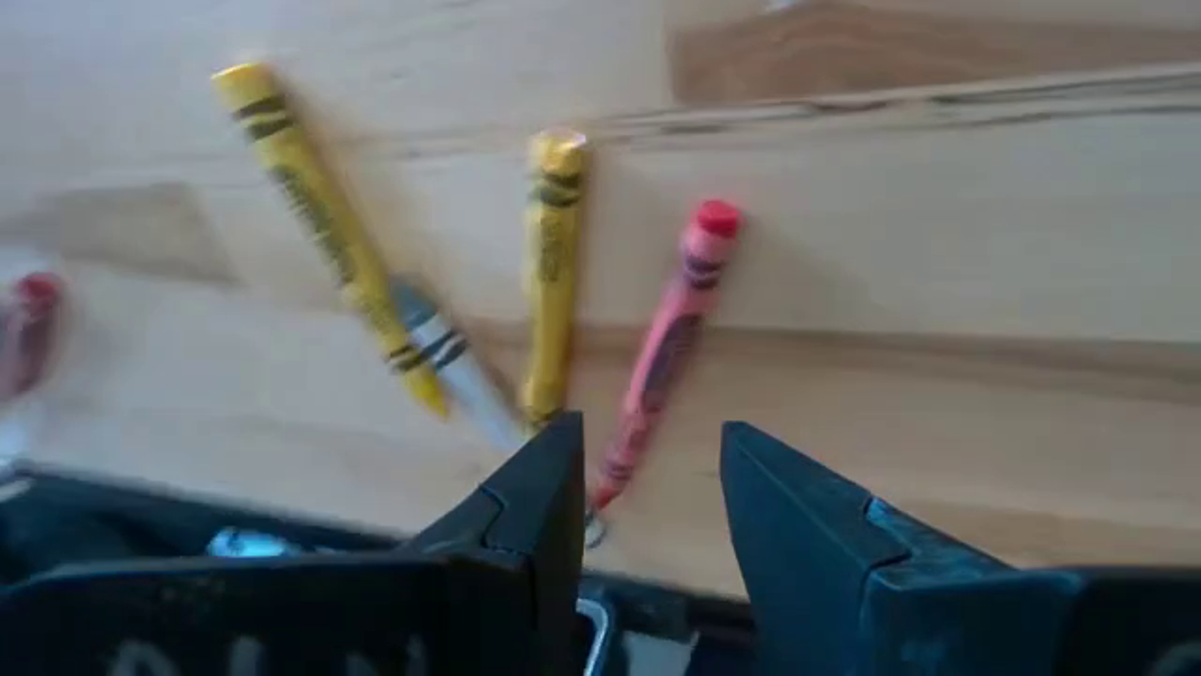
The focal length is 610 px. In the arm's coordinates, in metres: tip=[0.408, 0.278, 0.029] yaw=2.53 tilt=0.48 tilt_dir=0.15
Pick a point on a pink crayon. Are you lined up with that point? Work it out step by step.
Pink crayon: pixel (706, 243)
Spot straight below the gripper: (708, 348)
Error right in the image ≈ -0.002 m
Error up in the image ≈ 0.027 m
Image right, in the arm's axes = (cos(yaw), sin(yaw)) = (cos(2.53), sin(2.53)) = (-0.819, 0.574)
Image up, in the arm's axes = (-sin(yaw), cos(yaw)) = (-0.574, -0.819)
Move = error right · image right + error up · image up = -0.002 · (-0.819, 0.574) + 0.027 · (-0.574, -0.819) = (-0.014, -0.023) m
Goal = tip + move = (0.408, 0.278) + (-0.014, -0.023) = (0.394, 0.255) m
Length of the move = √((-0.014)² + (-0.023)²) = 0.027 m
Lined up (within 0.02 m)? 0.027 ≥ 0.02, so no
